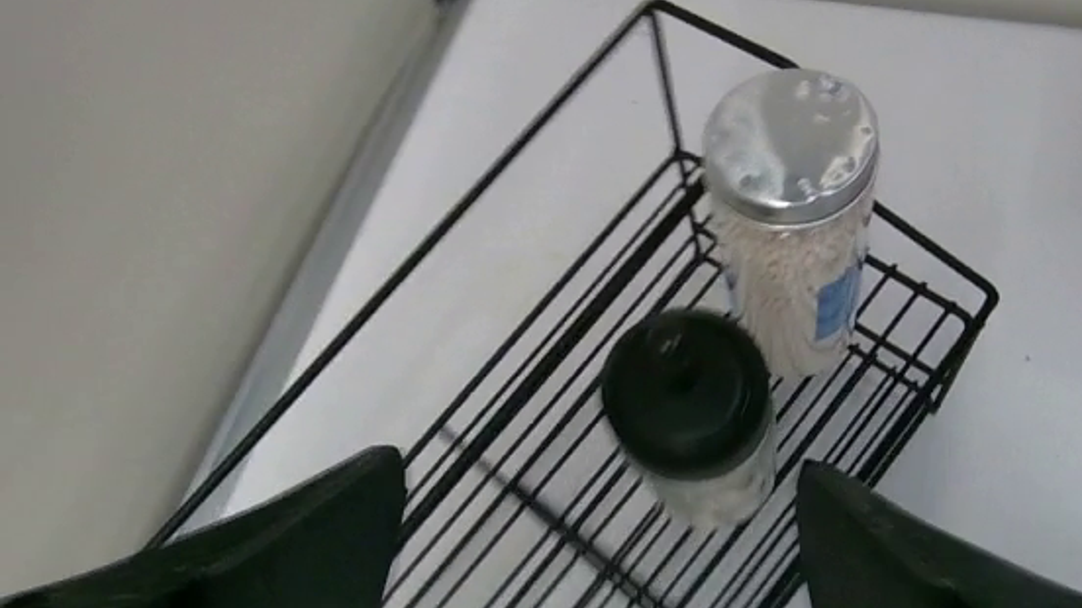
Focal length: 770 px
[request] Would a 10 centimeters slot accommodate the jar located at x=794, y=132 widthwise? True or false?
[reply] true
